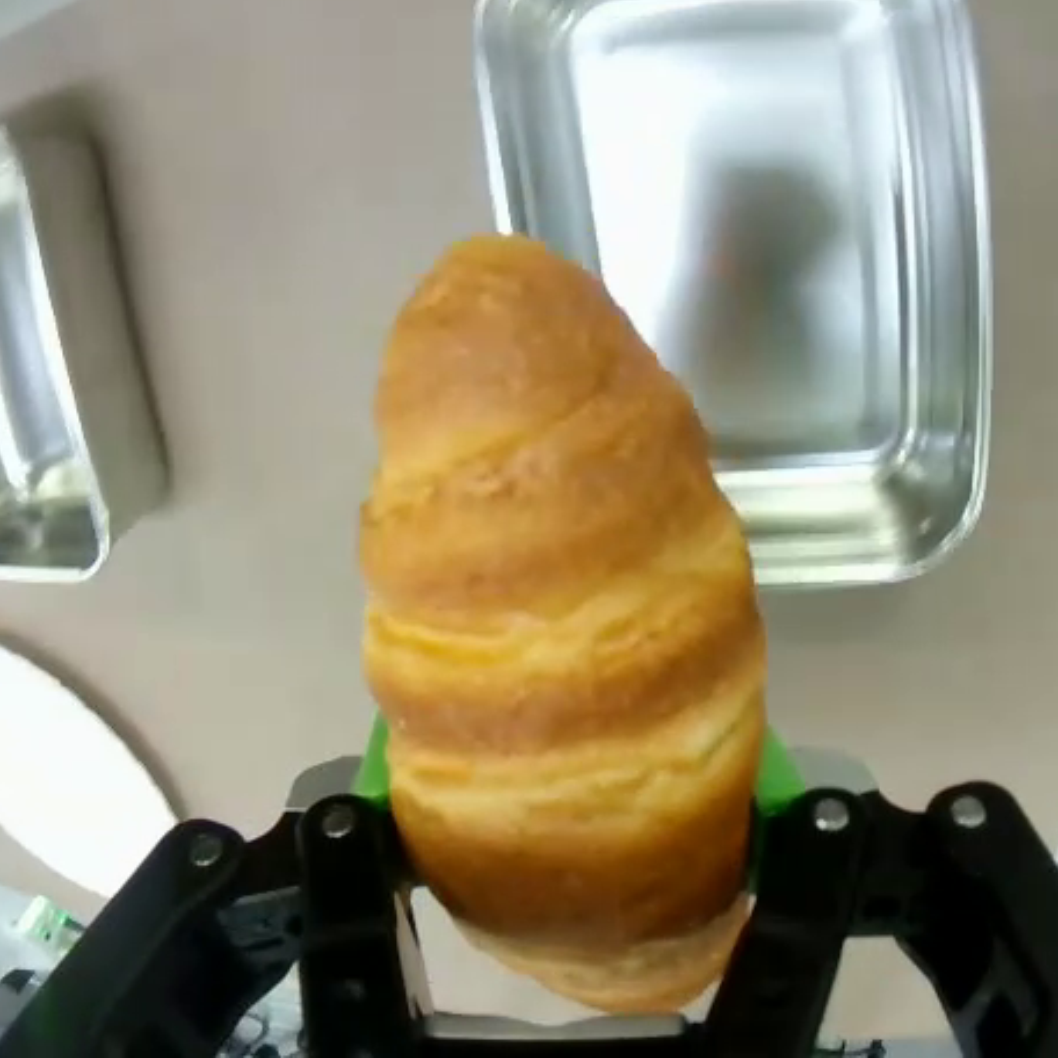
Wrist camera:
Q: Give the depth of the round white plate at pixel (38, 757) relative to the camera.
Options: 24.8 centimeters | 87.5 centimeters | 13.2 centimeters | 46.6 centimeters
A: 46.6 centimeters
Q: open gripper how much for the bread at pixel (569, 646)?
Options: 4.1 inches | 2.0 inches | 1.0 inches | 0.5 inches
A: 2.0 inches
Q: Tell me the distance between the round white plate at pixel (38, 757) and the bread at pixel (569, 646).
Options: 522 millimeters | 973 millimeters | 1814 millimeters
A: 522 millimeters
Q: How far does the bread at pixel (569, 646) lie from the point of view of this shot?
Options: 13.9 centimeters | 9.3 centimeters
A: 9.3 centimeters
